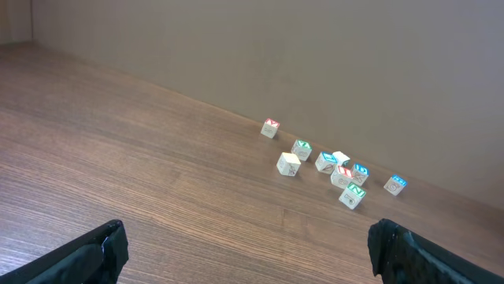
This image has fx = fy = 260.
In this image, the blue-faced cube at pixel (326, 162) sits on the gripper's right.
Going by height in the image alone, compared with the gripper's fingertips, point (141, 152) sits higher.
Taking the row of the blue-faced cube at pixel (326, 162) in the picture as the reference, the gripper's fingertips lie below it.
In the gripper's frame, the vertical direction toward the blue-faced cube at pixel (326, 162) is down.
